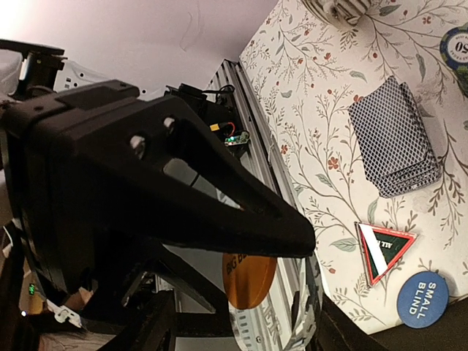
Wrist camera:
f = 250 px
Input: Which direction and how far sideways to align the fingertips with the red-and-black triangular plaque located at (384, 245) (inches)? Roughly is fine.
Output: Right 5 in
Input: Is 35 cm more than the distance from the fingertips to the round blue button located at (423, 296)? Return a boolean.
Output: True
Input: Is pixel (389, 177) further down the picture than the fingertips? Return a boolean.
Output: False
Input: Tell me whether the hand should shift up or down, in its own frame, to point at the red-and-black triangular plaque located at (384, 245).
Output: Down
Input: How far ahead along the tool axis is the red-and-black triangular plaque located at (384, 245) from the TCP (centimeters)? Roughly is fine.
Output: 9 cm
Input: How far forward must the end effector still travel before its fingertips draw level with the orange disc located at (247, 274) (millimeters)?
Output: 6 mm
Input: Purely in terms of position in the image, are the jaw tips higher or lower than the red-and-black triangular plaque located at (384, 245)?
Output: Lower
